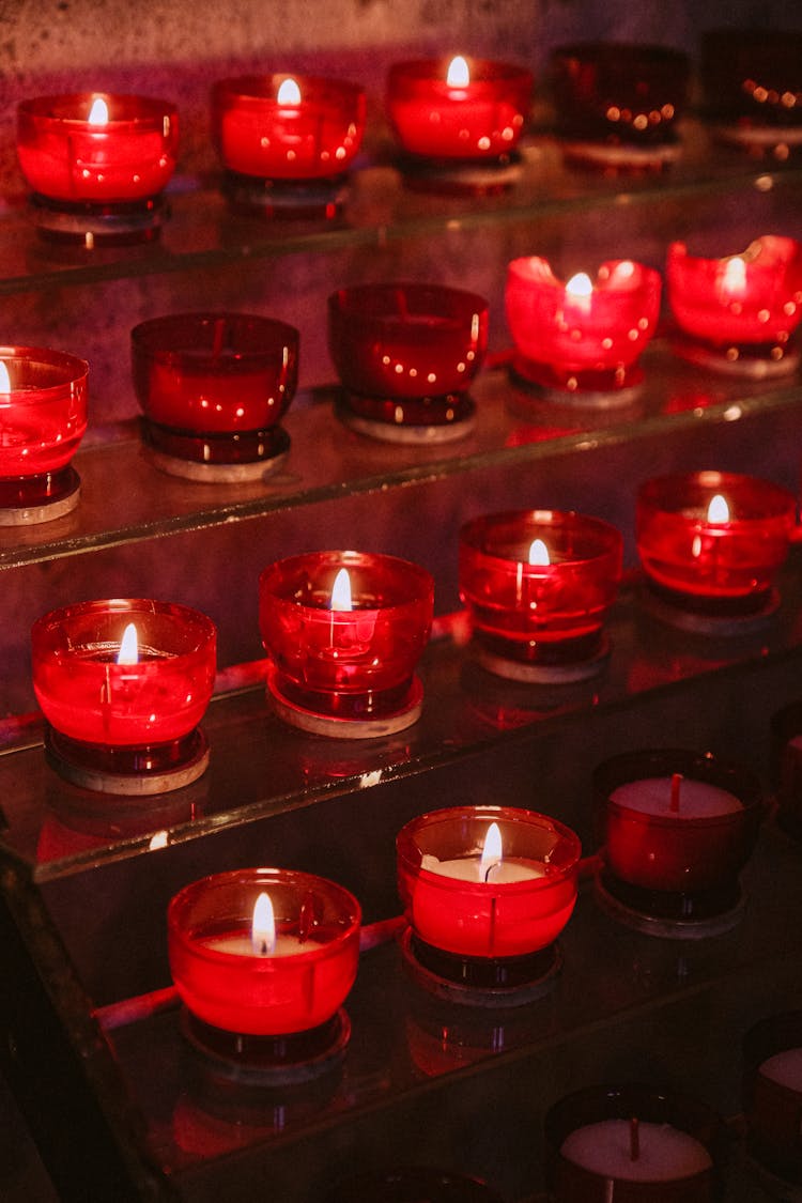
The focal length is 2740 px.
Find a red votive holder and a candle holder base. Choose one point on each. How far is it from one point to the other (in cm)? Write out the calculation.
Red votive holder: at (266, 965), depth ≈ 86.8 cm
Candle holder base: at (270, 1051), depth ≈ 89.2 cm
Offset across the image ≈ 3.1 cm
Depth offset = 89.2 − 86.8 = 2.4 cm
Total distance = √(offset across the image² + depth offset²) = √(3.1² + 2.4²) = 3.9 cm
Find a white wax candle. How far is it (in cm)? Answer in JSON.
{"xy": [650, 1160], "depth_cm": 97.7}
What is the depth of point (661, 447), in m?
1.096
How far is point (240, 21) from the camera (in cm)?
93.2
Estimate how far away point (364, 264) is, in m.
0.992
